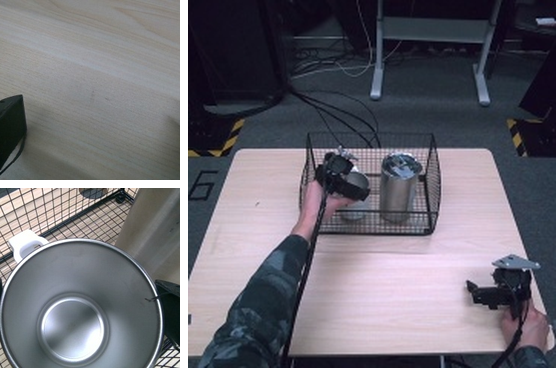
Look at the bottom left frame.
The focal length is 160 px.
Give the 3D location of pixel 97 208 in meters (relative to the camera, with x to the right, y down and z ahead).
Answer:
(0.012, -0.115, 0.273)

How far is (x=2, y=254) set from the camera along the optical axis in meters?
0.212

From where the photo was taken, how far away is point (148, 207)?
113 mm

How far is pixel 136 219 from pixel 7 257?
173 millimetres

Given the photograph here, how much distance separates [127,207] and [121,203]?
1.2 cm

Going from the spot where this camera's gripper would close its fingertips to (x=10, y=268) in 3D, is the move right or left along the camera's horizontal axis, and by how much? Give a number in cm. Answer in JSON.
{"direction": "left", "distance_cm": 9.9}

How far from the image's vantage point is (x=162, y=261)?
13.0 centimetres

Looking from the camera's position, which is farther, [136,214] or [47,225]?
[47,225]

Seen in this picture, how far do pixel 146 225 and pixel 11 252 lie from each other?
6.96 inches

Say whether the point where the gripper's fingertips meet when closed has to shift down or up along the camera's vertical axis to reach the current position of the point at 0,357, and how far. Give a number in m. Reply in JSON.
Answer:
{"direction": "down", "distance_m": 0.082}

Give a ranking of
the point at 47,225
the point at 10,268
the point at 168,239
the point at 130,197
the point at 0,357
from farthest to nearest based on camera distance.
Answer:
the point at 130,197, the point at 47,225, the point at 10,268, the point at 0,357, the point at 168,239

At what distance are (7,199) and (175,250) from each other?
27.3 cm

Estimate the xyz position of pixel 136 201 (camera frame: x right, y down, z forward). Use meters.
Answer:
(0.033, -0.055, 0.124)

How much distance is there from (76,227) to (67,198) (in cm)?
6.9

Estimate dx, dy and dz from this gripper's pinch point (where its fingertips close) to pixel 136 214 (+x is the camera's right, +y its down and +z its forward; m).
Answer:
(0.042, -0.052, 0.012)

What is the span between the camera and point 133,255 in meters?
0.143

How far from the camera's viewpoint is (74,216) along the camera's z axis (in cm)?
25.7

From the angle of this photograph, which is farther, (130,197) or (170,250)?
(130,197)

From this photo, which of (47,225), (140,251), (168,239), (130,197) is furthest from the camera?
(130,197)

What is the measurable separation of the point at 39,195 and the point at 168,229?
0.245 metres

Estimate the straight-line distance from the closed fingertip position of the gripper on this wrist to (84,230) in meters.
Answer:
0.160

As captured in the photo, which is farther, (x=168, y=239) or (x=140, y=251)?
(x=140, y=251)

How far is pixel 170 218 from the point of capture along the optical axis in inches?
4.15

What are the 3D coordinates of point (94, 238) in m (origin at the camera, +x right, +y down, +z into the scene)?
(0.006, -0.059, 0.249)

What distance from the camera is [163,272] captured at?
0.451 feet

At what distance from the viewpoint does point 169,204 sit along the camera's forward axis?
0.332 feet

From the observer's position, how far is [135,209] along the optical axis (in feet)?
0.415
